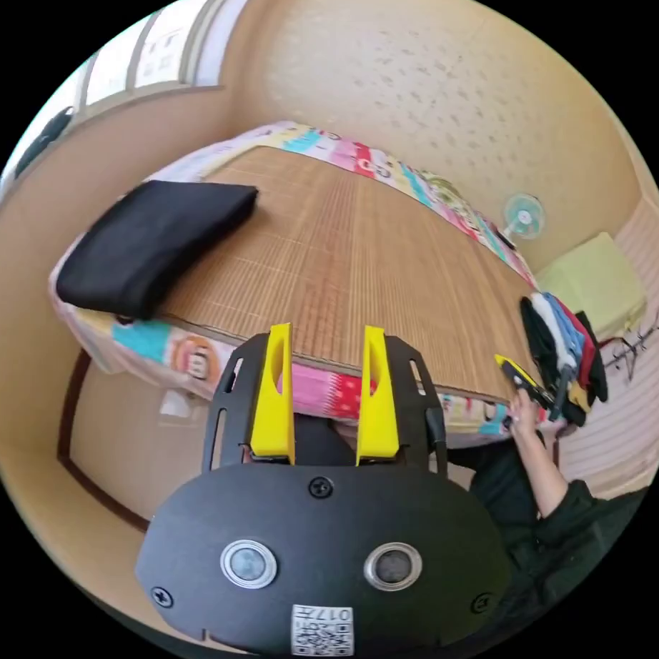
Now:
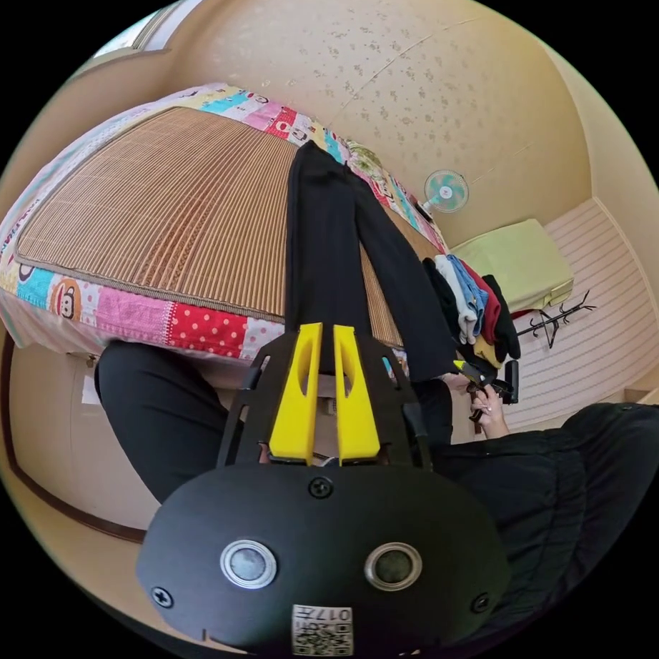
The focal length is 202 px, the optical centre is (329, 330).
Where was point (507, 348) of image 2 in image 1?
[598, 392]
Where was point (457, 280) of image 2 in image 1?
[556, 323]
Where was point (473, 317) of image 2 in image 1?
[573, 364]
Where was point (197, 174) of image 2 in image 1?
[304, 218]
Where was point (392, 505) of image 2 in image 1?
on the gripper
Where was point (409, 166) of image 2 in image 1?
[485, 192]
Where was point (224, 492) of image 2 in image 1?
on the gripper
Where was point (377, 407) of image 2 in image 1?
on the gripper
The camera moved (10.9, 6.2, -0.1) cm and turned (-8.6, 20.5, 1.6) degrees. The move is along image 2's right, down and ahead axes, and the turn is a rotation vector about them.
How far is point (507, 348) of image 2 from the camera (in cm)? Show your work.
In image 1: (598, 392)
Lens distortion: too large to triangulate
Depth by eye ≈ 64.8 cm
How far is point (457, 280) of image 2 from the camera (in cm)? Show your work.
In image 1: (556, 323)
Lens distortion: too large to triangulate
Depth by eye ≈ 69.7 cm
